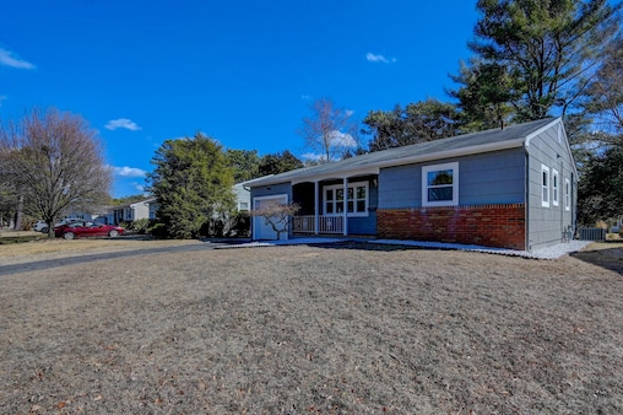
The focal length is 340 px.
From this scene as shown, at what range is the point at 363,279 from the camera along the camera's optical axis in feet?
17.9

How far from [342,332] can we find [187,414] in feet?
5.58

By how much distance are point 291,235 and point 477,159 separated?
8741mm

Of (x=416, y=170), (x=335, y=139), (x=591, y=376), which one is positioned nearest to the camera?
(x=591, y=376)

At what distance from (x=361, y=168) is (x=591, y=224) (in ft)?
49.9

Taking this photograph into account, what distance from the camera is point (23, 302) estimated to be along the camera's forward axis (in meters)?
5.32

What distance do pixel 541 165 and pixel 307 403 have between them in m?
10.5

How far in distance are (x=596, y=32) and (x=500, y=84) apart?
530 centimetres

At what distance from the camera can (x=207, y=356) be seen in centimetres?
314

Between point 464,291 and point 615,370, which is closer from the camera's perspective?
point 615,370

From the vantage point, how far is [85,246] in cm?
1645

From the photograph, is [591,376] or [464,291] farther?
[464,291]

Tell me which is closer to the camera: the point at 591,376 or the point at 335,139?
the point at 591,376

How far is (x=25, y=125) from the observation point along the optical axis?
21.1m

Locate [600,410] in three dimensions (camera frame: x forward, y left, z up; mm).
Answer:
(2061, -1931, -1357)

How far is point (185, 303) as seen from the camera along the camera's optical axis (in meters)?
4.74

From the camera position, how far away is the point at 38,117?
69.3 feet

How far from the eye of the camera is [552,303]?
4.10 meters

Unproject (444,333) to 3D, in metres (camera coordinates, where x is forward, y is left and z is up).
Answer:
(3.35, -1.38, -1.30)

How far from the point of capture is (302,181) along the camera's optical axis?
15.1 metres

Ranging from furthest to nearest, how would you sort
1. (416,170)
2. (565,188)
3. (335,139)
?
(335,139) → (565,188) → (416,170)

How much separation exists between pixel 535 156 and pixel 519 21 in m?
13.5

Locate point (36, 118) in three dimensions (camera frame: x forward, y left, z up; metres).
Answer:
(21.08, 15.56, 4.98)
